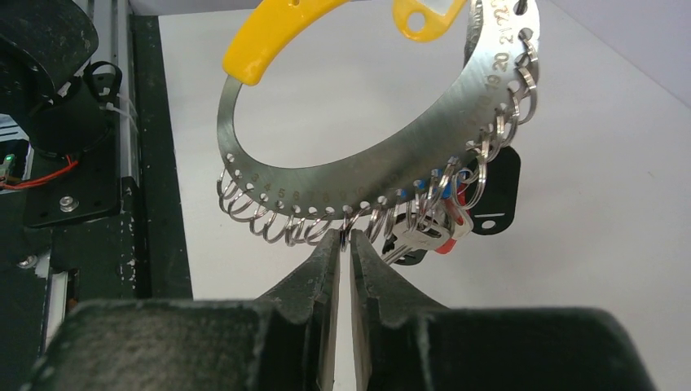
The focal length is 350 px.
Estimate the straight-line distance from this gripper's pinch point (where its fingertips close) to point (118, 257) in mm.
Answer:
238

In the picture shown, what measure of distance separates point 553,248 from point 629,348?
0.362m

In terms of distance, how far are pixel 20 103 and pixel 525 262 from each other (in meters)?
0.443

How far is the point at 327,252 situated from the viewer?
11.2 cm

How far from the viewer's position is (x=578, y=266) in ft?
1.101

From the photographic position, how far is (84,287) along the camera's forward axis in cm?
27.3

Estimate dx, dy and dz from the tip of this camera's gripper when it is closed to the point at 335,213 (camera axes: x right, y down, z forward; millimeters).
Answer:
(-3, -10, -10)

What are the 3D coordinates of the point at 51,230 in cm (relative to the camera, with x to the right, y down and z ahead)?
(-25.1, 3.0, 29.3)

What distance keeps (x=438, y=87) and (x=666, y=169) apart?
298 mm

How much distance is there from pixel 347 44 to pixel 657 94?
1.552ft

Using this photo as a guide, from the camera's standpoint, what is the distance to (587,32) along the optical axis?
615mm

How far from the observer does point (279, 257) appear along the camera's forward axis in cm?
30.8

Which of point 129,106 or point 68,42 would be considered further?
point 129,106

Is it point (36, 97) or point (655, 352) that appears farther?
point (655, 352)

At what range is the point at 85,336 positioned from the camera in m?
0.032

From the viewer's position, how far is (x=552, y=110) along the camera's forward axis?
474mm

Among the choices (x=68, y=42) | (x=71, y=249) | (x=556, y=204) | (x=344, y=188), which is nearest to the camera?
(x=344, y=188)

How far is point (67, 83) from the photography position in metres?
0.284

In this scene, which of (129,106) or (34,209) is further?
(129,106)

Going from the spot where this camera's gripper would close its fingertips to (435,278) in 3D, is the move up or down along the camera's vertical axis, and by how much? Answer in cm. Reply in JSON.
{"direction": "down", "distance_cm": 5.7}

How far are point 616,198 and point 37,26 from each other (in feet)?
1.829

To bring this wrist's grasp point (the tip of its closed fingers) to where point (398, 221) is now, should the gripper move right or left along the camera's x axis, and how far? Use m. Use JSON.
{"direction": "right", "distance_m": 0.021}

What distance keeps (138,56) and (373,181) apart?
0.470m

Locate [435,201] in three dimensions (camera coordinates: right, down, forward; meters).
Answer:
(0.032, 0.002, 0.128)

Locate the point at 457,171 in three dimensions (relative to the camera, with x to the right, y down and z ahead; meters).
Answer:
(0.039, -0.009, 0.124)

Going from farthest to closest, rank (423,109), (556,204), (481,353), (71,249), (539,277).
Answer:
(423,109) → (556,204) → (539,277) → (71,249) → (481,353)

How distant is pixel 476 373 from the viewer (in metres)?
0.030
